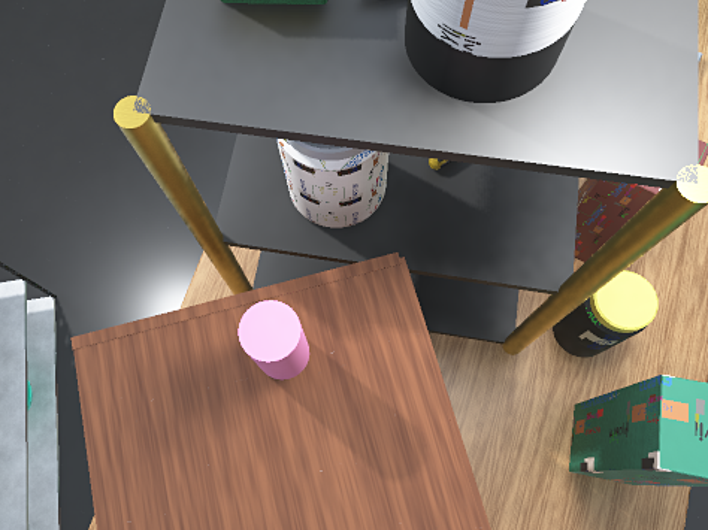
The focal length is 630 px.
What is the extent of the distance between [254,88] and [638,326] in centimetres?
43.2

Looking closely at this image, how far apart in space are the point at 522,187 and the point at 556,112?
215 millimetres

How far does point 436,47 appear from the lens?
1.074ft

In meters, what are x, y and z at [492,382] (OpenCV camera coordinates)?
(0.154, 0.132, 0.722)

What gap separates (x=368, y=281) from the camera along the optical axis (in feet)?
1.457

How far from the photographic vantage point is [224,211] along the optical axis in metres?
0.559

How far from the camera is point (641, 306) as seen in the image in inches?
24.04

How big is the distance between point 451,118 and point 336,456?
0.220 meters

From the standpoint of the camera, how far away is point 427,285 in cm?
74.9

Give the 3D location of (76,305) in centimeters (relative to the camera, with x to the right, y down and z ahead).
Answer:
(-77.0, 11.2, 171.8)

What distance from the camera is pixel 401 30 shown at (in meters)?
0.371

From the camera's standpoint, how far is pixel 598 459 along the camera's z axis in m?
0.613

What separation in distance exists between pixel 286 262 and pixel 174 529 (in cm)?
40.6

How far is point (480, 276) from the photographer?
53.8cm
